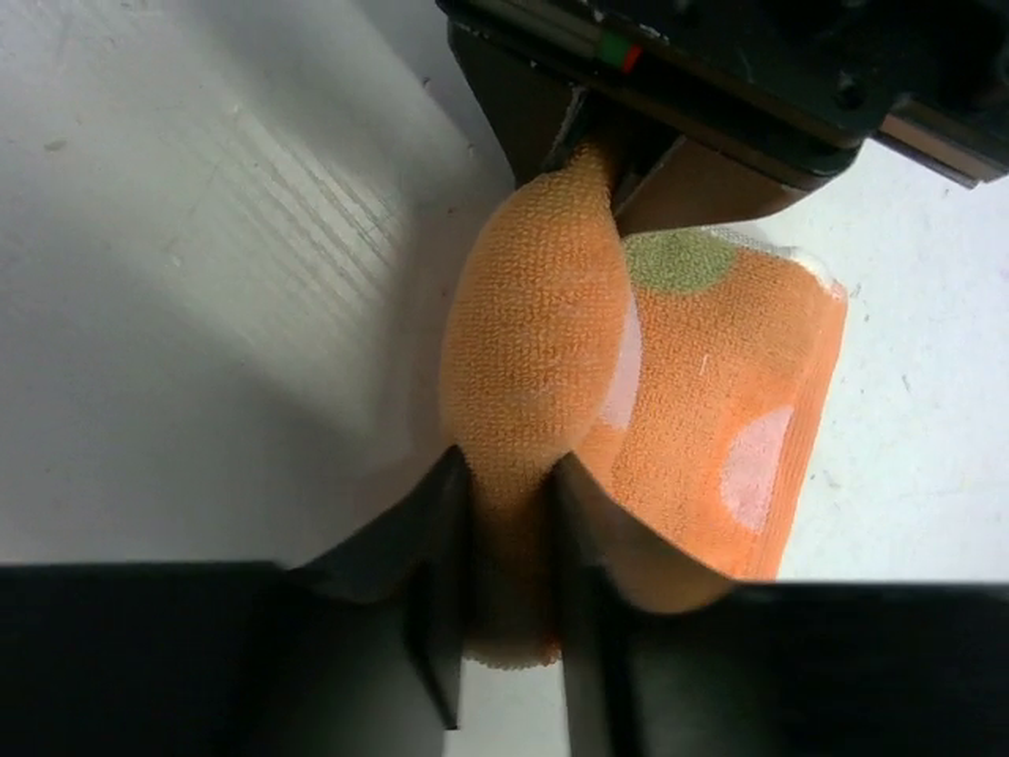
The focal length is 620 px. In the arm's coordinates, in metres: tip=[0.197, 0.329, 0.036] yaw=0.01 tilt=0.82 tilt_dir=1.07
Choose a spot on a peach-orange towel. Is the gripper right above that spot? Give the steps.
Peach-orange towel: at (667, 355)
Spot straight below the gripper: (511, 463)
Offset right in the picture ≈ 0.056 m
Offset up in the picture ≈ 0.022 m
Picture right, in the arm's axes = (cos(yaw), sin(yaw)) = (cos(0.01), sin(0.01)) = (1.000, 0.010)
Picture up, in the arm's axes = (-sin(yaw), cos(yaw)) = (-0.010, 1.000)
Move = offset right · picture right + offset up · picture up = 0.056 · (1.000, 0.010) + 0.022 · (-0.010, 1.000) = (0.056, 0.023) m
Target = tip + move = (0.197, 0.329) + (0.056, 0.023) = (0.253, 0.352) m
Distance to move = √(0.056² + 0.023²) = 0.061 m
Lined up (within 0.02 m)? 0.061 ≥ 0.02, so no
